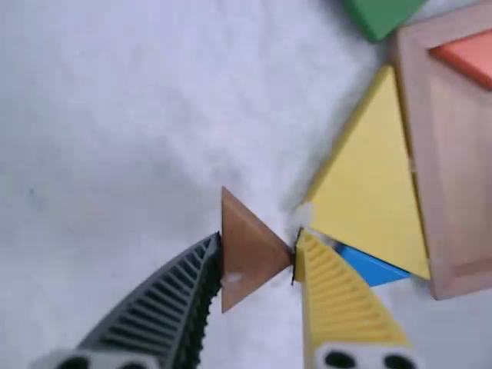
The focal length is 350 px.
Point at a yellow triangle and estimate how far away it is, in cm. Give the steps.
Pixel: (369, 201)
Endpoints: (310, 190), (411, 172)
Span in the image = sqrt((411 - 310)^2 + (190 - 172)^2) = 103 px
True span ≈ 4.1 cm
Distance = focal length * true span / span in the image = 350 * 4.1 / 103 = 13.9 cm
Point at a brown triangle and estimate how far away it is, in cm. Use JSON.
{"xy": [242, 268], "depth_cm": 11.7}
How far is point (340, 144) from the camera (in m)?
0.138
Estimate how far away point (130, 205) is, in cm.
15.5
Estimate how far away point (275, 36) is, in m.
0.131
